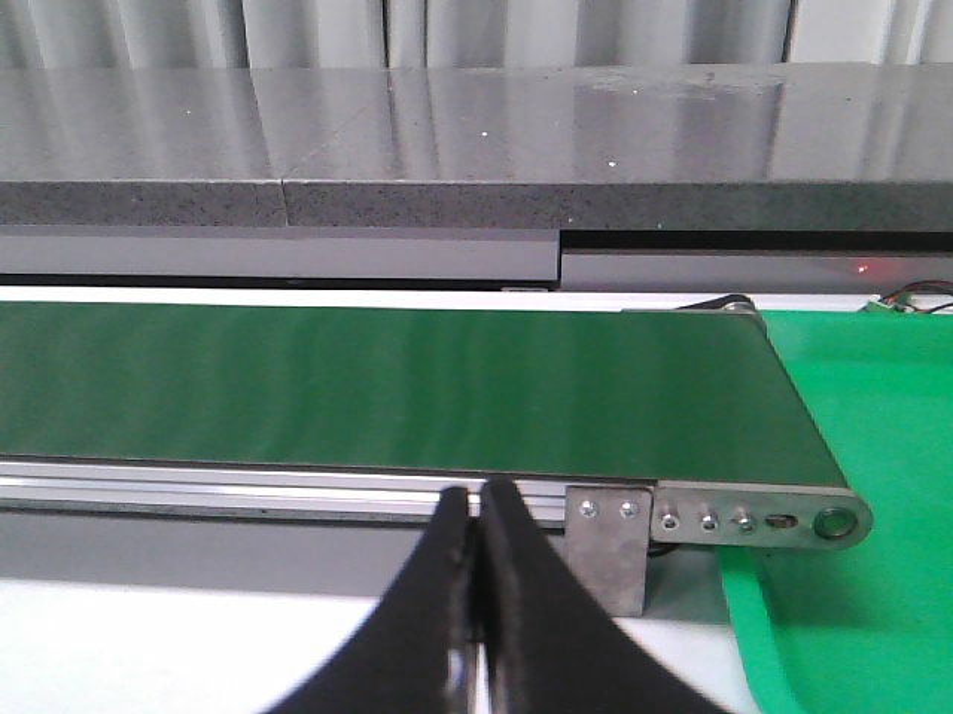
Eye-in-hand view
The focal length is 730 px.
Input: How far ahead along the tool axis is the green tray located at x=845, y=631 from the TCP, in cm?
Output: 13.2 centimeters.
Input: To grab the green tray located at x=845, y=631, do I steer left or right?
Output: Right.
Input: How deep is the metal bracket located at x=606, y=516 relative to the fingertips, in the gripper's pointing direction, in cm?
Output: 14.0 centimeters.
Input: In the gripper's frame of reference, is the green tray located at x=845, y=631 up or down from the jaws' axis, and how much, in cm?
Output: Down by 13.9 centimeters.
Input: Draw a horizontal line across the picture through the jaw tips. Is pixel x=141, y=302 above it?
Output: Yes.
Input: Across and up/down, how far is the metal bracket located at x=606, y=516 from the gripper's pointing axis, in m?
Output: Right by 0.049 meters and down by 0.091 meters.
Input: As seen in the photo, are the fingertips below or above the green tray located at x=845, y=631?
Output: Above.
